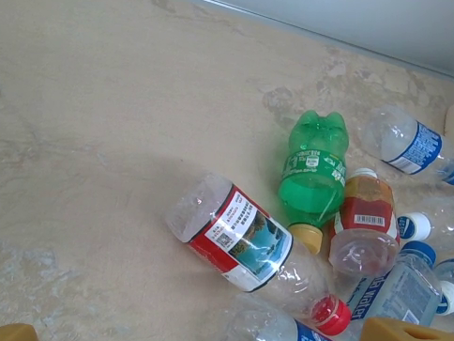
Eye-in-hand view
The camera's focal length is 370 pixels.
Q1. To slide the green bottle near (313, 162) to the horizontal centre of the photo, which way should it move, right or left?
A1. Left.

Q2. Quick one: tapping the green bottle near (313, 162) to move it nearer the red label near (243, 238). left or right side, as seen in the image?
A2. Right.

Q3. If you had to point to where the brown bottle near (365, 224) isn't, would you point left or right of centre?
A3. Left.

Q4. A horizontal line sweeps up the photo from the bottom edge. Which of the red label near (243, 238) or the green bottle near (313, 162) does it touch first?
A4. The red label.

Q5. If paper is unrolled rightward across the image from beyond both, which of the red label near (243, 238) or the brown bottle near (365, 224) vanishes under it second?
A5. The brown bottle.

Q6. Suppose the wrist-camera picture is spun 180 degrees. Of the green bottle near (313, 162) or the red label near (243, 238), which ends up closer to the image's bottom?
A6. The green bottle.

